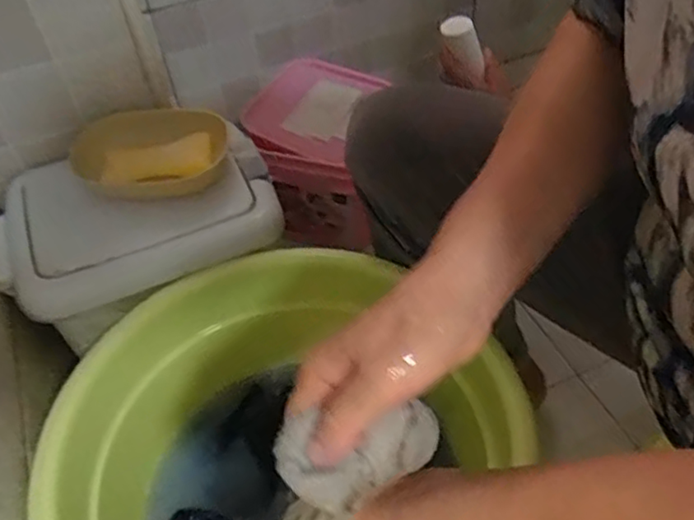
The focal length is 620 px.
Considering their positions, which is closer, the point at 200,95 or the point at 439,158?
the point at 439,158

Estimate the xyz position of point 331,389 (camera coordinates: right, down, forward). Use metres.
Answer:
(-0.007, 0.062, 0.297)

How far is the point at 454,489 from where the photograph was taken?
33.7cm

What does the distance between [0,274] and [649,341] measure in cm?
53.9

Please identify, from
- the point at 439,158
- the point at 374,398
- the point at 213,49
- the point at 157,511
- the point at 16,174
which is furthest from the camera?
the point at 213,49

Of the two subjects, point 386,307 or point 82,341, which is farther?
point 82,341

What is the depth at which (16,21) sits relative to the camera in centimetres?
56.1

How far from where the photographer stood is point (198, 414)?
2.028 feet

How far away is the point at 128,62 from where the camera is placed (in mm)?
630

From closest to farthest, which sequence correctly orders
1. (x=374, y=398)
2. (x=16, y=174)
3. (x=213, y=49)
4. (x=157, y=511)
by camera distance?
(x=374, y=398)
(x=157, y=511)
(x=16, y=174)
(x=213, y=49)

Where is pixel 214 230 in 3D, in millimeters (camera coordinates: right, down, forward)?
(-122, -27, 574)

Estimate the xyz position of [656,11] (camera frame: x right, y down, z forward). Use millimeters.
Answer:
(134, -108, 270)

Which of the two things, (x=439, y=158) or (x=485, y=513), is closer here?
(x=485, y=513)

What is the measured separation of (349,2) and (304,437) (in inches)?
36.12

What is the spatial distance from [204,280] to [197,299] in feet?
0.058

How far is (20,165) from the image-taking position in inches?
25.28

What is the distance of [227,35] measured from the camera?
1026 mm

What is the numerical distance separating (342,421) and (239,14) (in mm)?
882

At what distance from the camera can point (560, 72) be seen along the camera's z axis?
34.1 cm

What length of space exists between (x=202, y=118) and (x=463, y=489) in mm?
450

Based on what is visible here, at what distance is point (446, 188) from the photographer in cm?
51.4

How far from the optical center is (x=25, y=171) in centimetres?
63.7

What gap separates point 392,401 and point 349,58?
94.9cm
